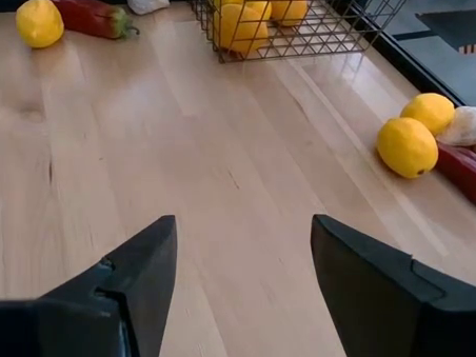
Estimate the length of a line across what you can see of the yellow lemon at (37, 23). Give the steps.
Real size: about 5.3 cm
Edges: (18, 33), (59, 12)
Apparent size = sqrt((59 - 18)^2 + (33 - 12)^2) = 46 px
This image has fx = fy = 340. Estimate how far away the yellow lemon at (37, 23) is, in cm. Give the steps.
Distance from the camera = focal length * real size / apparent size = 340 * 5.3 / 46 = 39.2 cm
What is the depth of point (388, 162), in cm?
36.5
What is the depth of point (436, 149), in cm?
35.0
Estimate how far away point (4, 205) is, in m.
0.29
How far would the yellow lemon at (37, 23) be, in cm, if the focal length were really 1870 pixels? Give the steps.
Distance from the camera = focal length * real size / apparent size = 1870 * 5.3 / 46 = 215.5 cm
